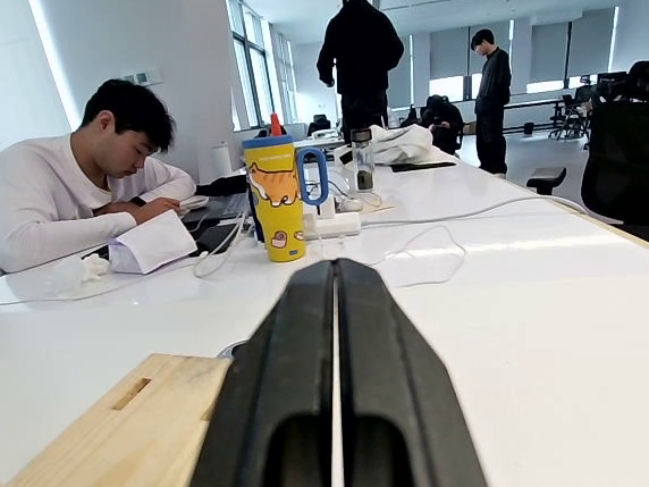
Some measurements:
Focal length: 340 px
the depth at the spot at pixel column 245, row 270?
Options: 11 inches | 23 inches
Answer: 23 inches
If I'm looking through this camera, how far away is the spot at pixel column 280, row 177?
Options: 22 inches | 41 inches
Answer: 22 inches
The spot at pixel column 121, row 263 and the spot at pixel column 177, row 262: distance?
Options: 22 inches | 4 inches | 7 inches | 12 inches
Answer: 4 inches
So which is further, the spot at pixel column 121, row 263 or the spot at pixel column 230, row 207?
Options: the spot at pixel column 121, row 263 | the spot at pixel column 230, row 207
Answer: the spot at pixel column 230, row 207
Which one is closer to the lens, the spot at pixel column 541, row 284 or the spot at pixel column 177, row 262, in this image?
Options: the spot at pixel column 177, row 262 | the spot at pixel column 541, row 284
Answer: the spot at pixel column 541, row 284
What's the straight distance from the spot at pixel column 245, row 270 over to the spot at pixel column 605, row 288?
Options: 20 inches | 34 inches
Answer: 20 inches
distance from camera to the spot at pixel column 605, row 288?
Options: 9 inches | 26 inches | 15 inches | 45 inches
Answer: 15 inches
